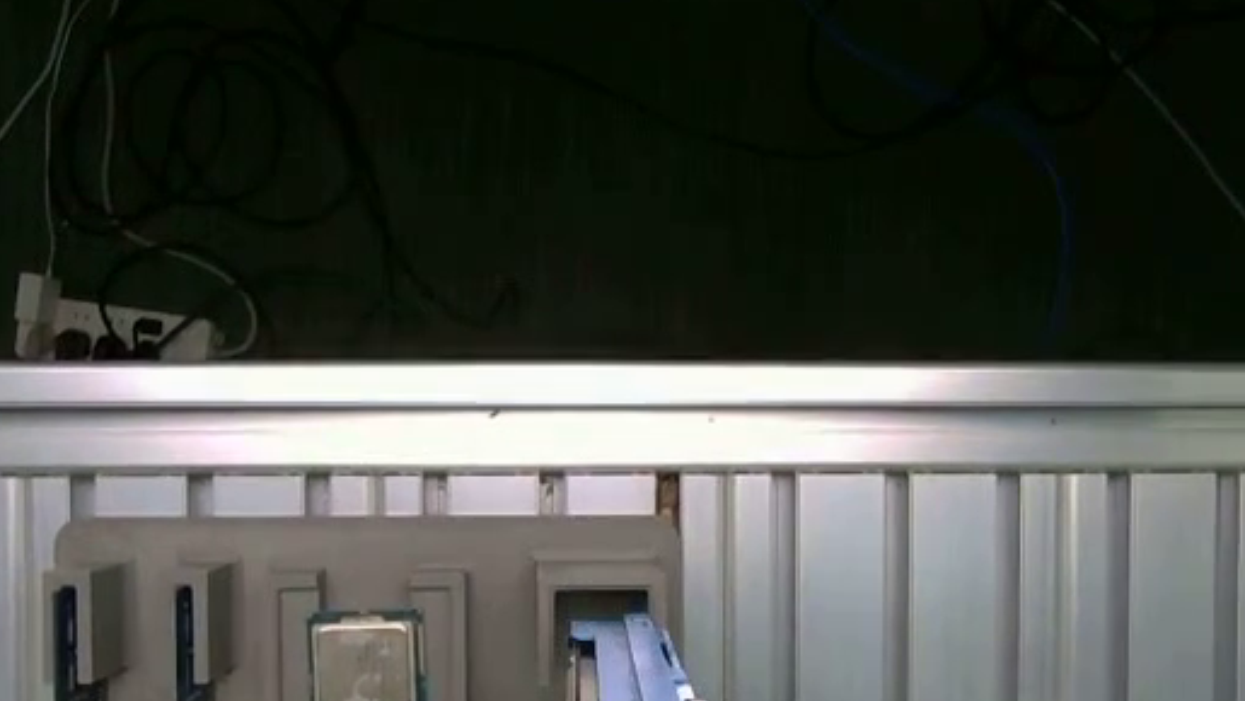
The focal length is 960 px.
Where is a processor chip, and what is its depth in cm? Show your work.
Pixel: (363, 651)
Edge pixels: (314, 670), (420, 667)
Span in pixels = √((420 - 314)² + (670 - 667)²) = 106 px
Physical span ≈ 3.4 cm
Distance = focal length · physical span / span in pixels = 960 · 3.4 / 106 = 30.8 cm
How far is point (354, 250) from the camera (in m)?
1.148
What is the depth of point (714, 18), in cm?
115.0
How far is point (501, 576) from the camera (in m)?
0.321
